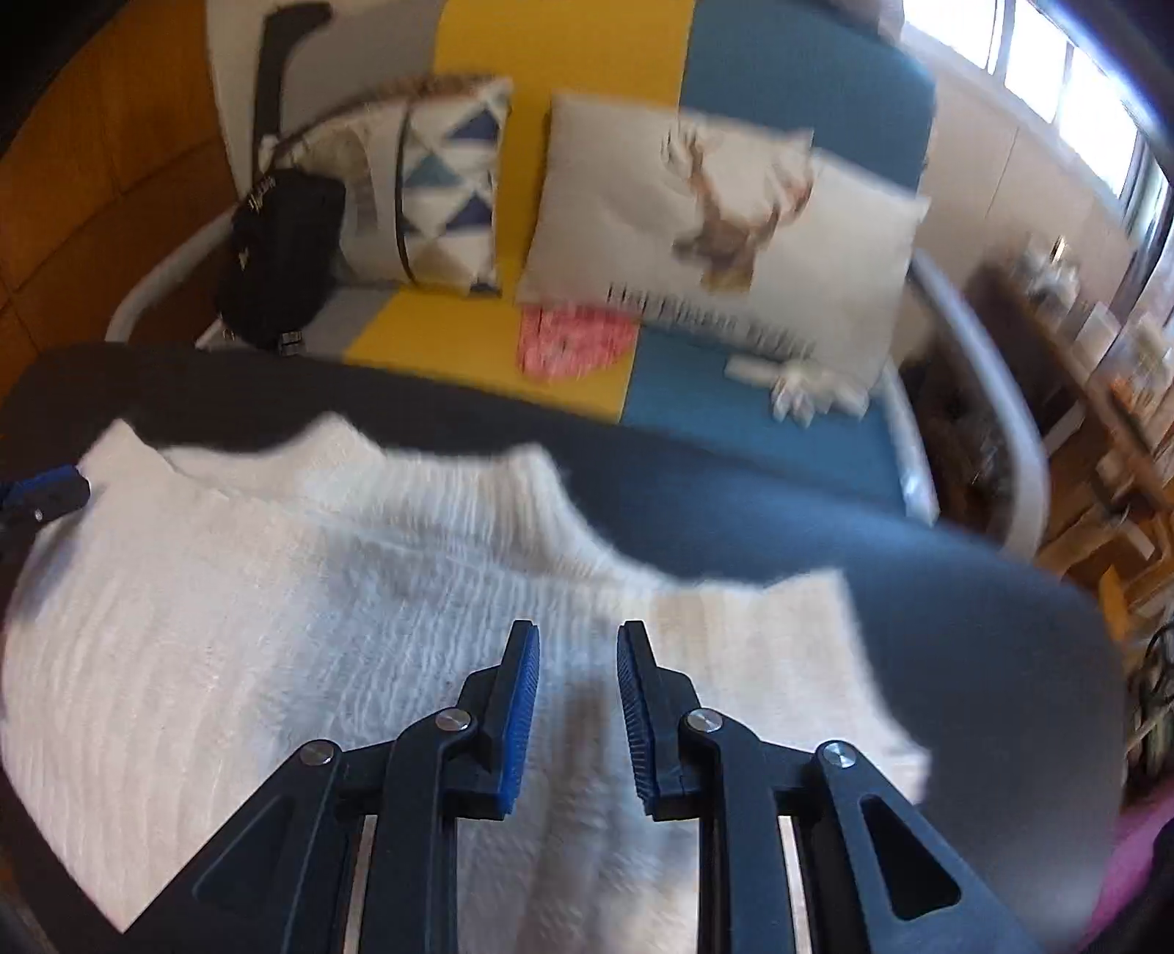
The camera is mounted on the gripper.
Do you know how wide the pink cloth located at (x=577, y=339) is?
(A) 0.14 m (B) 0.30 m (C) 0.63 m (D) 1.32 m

A

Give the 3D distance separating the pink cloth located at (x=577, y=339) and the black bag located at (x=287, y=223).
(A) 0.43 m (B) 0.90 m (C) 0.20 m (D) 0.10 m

A

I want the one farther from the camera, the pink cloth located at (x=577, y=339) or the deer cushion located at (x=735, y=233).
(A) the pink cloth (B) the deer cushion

A

